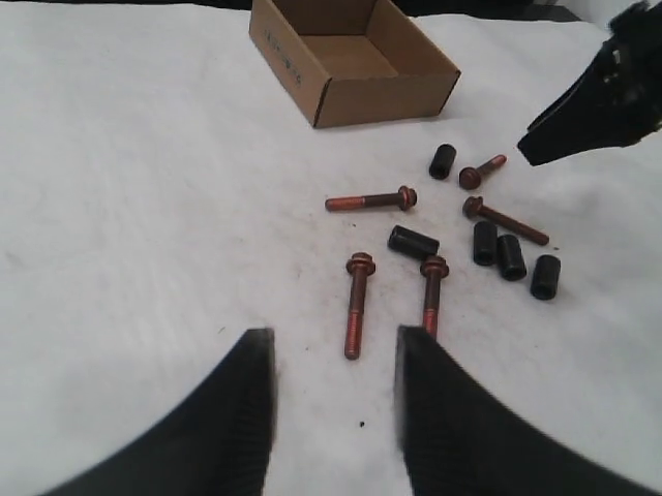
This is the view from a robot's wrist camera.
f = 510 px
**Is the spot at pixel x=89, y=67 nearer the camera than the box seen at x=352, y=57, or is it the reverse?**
the spot at pixel x=89, y=67

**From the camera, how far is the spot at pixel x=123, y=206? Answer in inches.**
12.7 inches

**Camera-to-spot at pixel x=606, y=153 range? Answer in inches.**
21.0 inches

